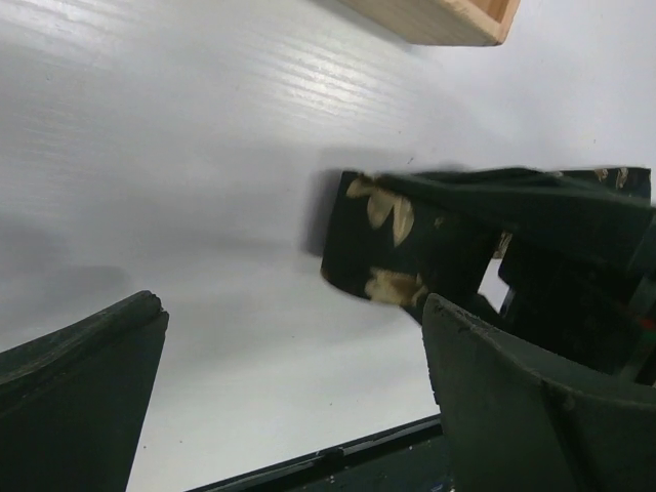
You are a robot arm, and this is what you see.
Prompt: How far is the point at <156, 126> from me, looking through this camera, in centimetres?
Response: 16 centimetres

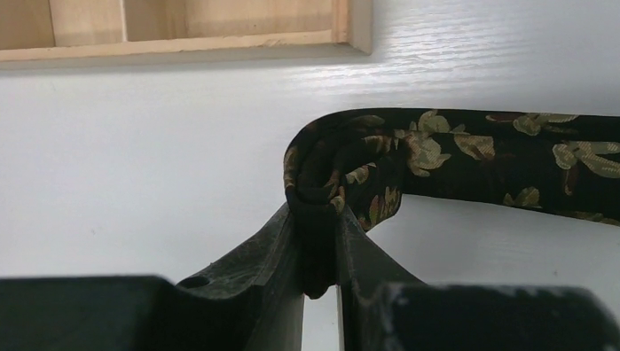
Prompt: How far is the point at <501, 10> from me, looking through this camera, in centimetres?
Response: 17 centimetres

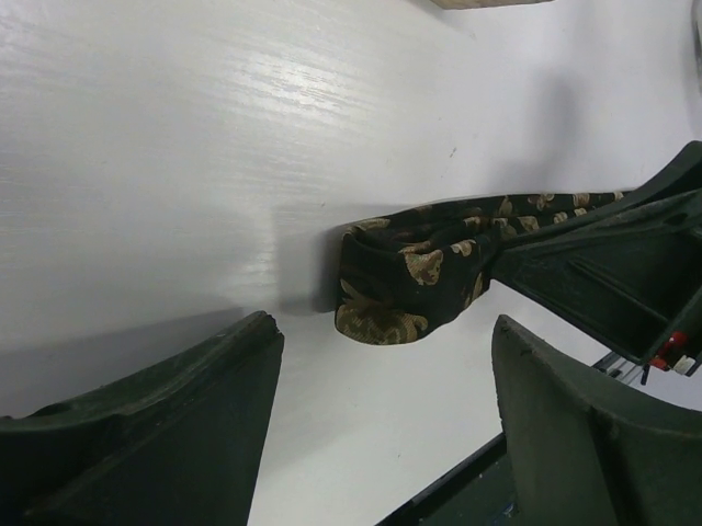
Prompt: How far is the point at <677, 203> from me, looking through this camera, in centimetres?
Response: 19 centimetres

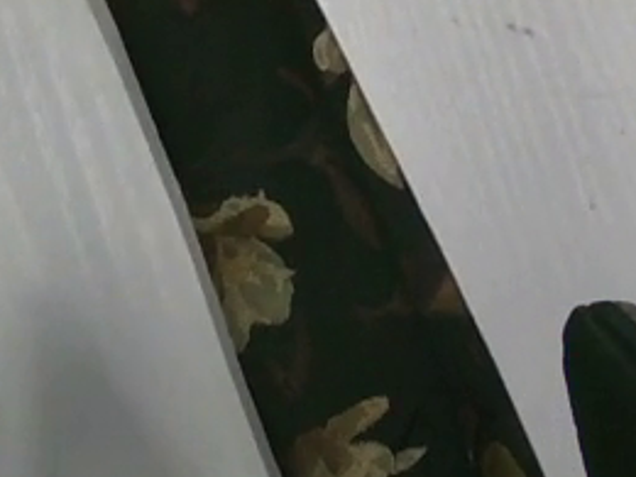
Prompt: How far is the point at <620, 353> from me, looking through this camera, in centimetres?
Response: 13 centimetres

